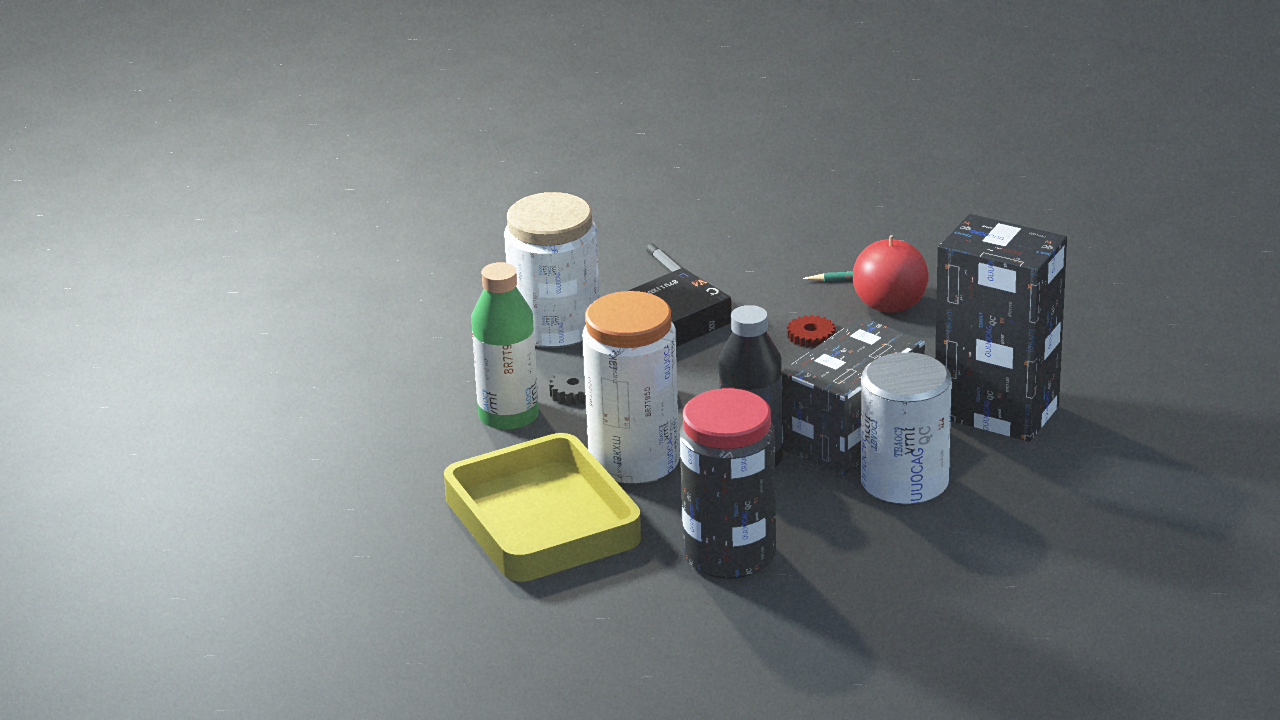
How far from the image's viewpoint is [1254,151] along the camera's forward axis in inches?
118.07

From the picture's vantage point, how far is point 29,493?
2546 millimetres

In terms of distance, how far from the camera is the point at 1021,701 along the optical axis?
7.414ft

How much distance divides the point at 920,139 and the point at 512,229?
55.8cm

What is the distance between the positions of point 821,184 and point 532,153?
304 millimetres

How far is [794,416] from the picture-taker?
253.6 cm

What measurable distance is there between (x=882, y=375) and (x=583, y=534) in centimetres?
28.0

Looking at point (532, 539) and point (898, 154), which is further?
point (898, 154)

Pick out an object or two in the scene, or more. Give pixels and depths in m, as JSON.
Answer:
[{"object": "gear", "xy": [810, 330], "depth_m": 2.730}]

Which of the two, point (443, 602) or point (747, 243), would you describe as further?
point (747, 243)

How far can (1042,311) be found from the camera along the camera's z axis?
250.8cm

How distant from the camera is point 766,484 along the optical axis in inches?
93.30

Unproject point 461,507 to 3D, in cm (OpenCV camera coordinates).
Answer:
(-14.9, 12.3, 247.8)

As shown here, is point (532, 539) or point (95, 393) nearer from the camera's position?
point (532, 539)

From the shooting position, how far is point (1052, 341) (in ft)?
8.366

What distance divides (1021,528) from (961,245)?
24.6cm

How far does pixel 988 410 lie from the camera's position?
8.423 ft

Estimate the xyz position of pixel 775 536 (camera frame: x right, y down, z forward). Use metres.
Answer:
(0.110, 0.144, 2.418)
